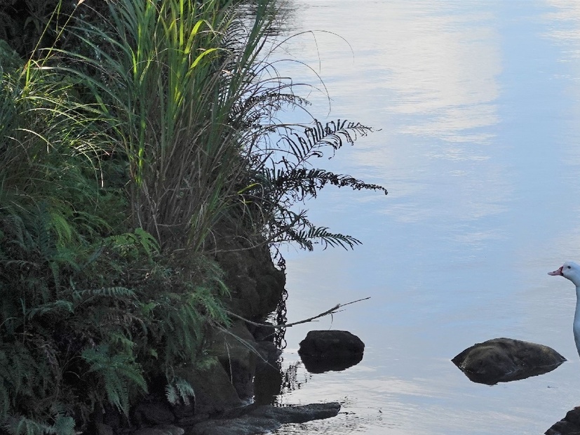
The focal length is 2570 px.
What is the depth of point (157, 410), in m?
13.016
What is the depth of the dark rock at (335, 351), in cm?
1520.3
